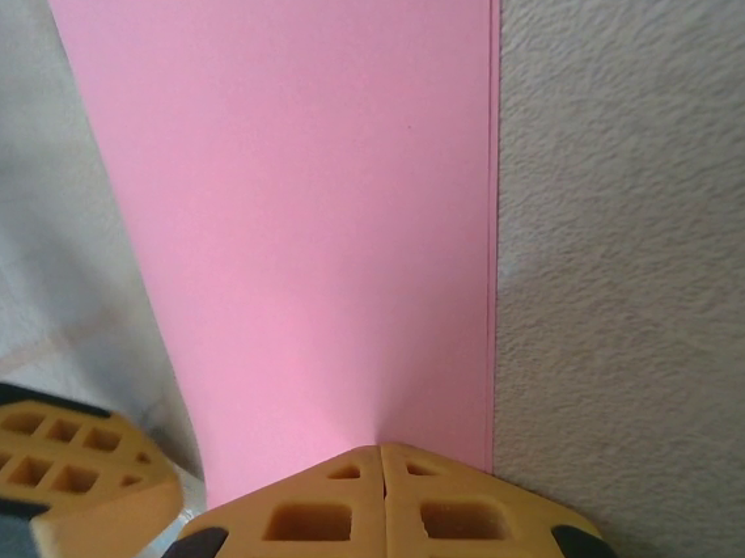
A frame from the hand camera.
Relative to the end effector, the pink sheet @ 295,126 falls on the left.
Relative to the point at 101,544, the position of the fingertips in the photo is higher.
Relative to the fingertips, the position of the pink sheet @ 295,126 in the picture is higher.
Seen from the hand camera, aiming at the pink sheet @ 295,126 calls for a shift up.
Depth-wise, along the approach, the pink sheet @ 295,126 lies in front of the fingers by 5 millimeters.
